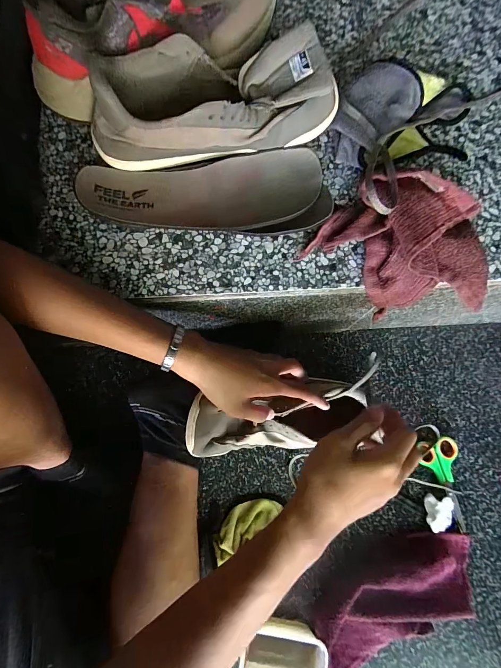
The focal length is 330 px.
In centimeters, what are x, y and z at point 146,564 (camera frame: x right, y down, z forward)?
(-11.9, 26.5, 34.9)

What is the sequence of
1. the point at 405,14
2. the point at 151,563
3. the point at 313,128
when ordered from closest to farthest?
the point at 151,563 < the point at 313,128 < the point at 405,14

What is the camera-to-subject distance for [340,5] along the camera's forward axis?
0.49 metres

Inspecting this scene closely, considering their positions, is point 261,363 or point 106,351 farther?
point 106,351

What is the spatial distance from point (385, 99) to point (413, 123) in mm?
43

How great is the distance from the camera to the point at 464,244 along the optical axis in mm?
376

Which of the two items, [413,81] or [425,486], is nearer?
[413,81]

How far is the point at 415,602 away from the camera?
437 millimetres

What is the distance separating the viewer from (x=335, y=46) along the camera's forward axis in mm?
471

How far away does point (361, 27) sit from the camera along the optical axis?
0.48 metres

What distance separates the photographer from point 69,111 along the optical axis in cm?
38.3

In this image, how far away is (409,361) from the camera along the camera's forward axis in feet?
1.78

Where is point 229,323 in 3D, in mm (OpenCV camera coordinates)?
(-32, -13, 468)

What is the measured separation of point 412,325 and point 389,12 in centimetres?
44.0

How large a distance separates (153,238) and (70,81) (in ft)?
0.61

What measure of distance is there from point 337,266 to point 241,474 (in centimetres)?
32.9

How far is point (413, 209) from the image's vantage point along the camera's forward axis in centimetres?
35.6

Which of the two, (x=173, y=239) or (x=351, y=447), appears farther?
(x=173, y=239)

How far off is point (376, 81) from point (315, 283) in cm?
24.9

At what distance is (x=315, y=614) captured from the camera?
16.93 inches

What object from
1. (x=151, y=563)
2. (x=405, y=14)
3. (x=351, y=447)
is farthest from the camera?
(x=405, y=14)

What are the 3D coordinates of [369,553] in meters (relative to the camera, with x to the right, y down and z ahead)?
(0.169, 0.315, 0.459)

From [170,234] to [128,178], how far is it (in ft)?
0.27
